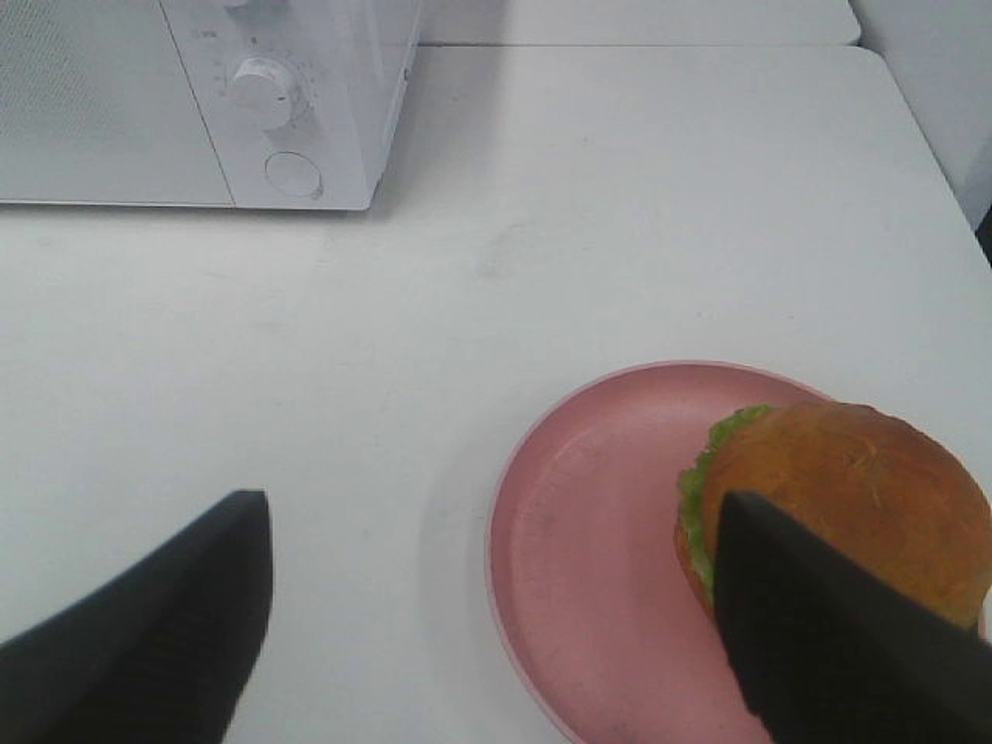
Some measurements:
Depth-wise, along the approach, the burger at [845, 489] lies in front of the fingers by 5.6 inches.
Relative to the gripper, the burger at [845, 489] is on the right.
